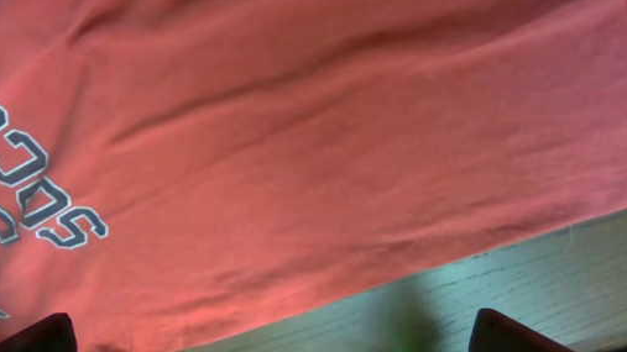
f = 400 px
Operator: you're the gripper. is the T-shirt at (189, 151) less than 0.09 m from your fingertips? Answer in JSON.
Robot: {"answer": false}
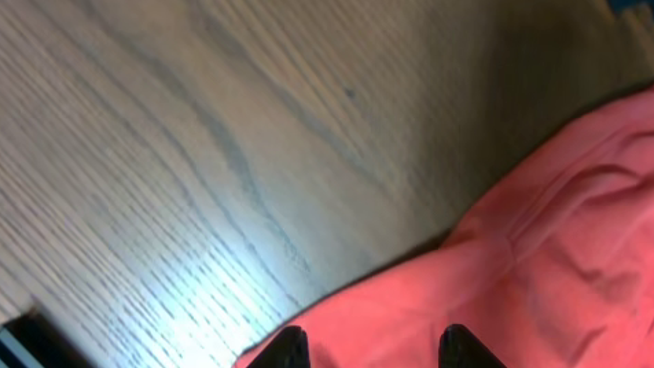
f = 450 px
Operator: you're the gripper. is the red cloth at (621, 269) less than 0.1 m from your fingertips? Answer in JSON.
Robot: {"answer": false}
